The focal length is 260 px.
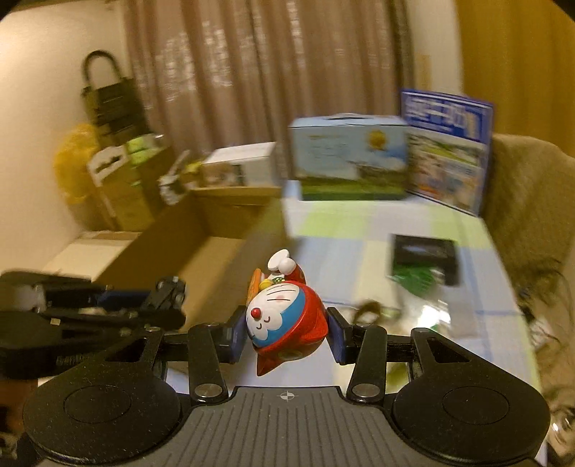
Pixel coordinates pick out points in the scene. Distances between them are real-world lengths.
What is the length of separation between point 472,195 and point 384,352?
24.69 inches

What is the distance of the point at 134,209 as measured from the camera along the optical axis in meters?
1.201

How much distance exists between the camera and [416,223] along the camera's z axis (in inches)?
21.88

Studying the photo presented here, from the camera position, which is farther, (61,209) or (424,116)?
(61,209)

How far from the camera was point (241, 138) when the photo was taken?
1636 millimetres

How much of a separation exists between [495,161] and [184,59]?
1.772m

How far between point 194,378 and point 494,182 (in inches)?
30.81

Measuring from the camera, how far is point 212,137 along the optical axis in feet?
5.489

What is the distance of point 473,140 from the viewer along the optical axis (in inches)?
17.80

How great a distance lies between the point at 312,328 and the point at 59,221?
6.119 feet

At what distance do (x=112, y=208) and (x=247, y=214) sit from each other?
1.102 meters

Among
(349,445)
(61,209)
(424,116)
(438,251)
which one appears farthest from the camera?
(61,209)

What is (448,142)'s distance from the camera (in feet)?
1.658

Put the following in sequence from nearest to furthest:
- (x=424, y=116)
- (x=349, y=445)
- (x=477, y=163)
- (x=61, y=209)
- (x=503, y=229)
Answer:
1. (x=349, y=445)
2. (x=477, y=163)
3. (x=424, y=116)
4. (x=503, y=229)
5. (x=61, y=209)

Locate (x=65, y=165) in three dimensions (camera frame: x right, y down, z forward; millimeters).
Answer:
(-1276, -481, 1105)

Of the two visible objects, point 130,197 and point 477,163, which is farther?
point 130,197

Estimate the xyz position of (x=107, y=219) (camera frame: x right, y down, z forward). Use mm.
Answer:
(-1037, -173, 1308)

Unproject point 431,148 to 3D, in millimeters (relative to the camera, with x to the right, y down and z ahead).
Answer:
(348, -243, 549)

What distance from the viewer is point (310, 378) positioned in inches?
12.55

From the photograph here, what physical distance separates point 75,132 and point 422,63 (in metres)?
1.848

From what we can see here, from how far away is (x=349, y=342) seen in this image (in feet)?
0.321

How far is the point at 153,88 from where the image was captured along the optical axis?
1.544 metres

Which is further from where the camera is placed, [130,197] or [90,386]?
[130,197]
